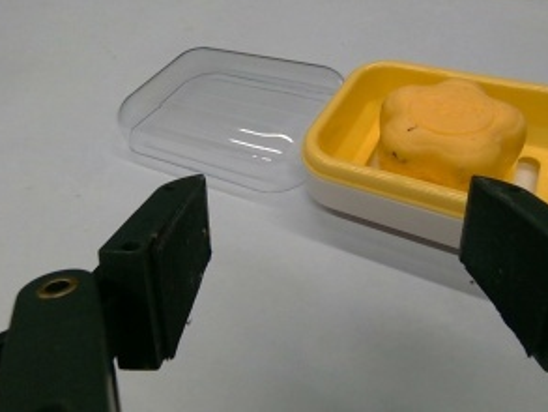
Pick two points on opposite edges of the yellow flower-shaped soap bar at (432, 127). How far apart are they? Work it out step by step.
True size ≈ 6.1 cm
Endpoints: (380, 114), (520, 149)
Size in pixels = √((520 − 380)² + (149 − 114)²) = 144 px
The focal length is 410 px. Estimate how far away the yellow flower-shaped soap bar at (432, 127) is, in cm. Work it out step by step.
Depth = focal length × true size / size in pixels = 410 × 6.1 / 144 = 17.4 cm
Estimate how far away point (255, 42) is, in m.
0.34
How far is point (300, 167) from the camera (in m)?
0.23
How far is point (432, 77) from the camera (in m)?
0.22
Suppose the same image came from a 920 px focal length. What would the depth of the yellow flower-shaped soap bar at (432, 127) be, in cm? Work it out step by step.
Depth = focal length × true size / size in pixels = 920 × 6.1 / 144 = 39.0 cm
